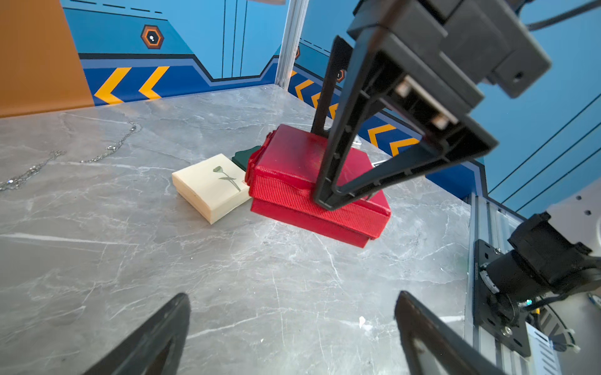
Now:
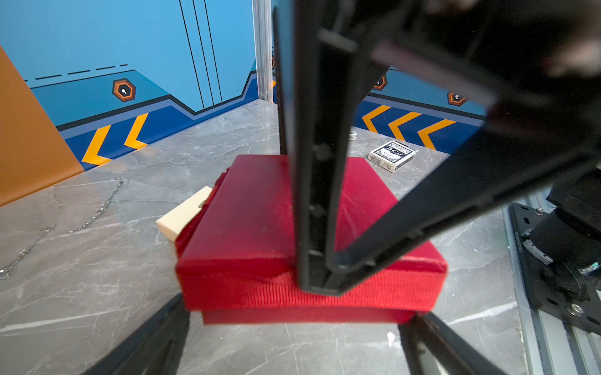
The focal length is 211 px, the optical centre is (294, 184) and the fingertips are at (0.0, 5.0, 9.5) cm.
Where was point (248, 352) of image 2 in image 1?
[242, 306]
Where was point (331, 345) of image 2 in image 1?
[312, 316]
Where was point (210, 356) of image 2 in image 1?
[208, 302]
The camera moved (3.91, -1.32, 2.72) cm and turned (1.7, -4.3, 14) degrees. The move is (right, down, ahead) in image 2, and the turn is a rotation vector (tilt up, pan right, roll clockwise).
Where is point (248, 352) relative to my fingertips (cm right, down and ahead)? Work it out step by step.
Same point in image 1: (242, 306)
Lens distortion: small
Corrected for the turn = (242, 306) rotated by (-1.7, 4.3, -14) degrees = (289, 320)
Parallax in x = 289 - 248 = 41 px
Pixels from centre = 289 - 294 = -5 px
Depth = (focal length * move right - pixels from centre * move ahead) / parallax = (211 * 3.91 - (-5) * 2.72) / 41 = (825.01 - (-13.6)) / 41 = 838.61 / 41 = 20.5 cm
Right of the camera ≈ -4.5 cm
Down from the camera ≈ 15.4 cm
Offset = (right, down, depth) - fingertips = (-4.5, 15.4, 20.5) - (0.0, 5.0, 9.5) = (-4.5, 10.4, 11.0) cm
Between the fingers? no
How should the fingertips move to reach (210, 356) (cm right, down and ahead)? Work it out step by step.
Same point in image 1: (208, 302)
Lens distortion: small
Corrected for the turn = (208, 302) rotated by (-1.7, 4.3, -14) degrees = (256, 323)
Parallax in x = 256 - 210 = 46 px
Pixels from centre = 256 - 294 = -38 px
Depth = (focal length * move right - pixels from centre * move ahead) / parallax = (211 * 3.91 - (-38) * 2.72) / 46 = (825.01 - (-103.36)) / 46 = 928.37 / 46 = 20.2 cm
Right of the camera ≈ -8.0 cm
Down from the camera ≈ 15.6 cm
Offset = (right, down, depth) - fingertips = (-8.0, 15.6, 20.2) - (0.0, 5.0, 9.5) = (-8.0, 10.6, 10.7) cm
Between the fingers? no
